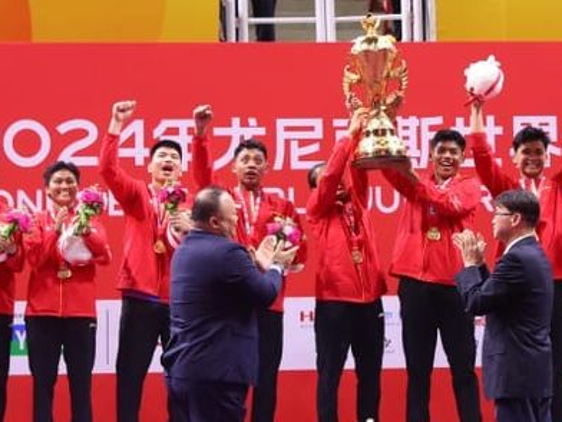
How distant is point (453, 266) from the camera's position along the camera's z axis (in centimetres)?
925

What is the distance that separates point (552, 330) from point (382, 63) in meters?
1.70

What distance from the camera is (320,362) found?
930 centimetres

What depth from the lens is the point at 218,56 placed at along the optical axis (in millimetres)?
10512

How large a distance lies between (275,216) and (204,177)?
1.35ft

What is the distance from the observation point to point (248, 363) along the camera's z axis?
788 centimetres

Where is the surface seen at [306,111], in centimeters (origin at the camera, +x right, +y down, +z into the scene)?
(14, -57, 1050)

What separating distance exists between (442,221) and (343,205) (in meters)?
0.50

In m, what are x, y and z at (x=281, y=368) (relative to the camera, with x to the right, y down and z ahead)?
(0.01, 0.88, 10.45)

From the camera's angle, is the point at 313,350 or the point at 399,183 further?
the point at 313,350

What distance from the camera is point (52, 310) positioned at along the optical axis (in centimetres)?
915

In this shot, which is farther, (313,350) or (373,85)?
(313,350)

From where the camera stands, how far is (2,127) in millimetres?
10408

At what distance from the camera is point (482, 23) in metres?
11.0

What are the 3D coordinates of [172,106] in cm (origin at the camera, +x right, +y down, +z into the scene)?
(-61, -59, 1047)

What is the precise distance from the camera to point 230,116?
34.4 feet

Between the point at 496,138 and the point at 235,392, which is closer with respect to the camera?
the point at 235,392

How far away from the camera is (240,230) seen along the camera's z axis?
30.4 ft

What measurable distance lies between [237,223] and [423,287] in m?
1.00

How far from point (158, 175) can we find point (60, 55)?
1448 mm

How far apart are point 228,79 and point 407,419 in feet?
7.47
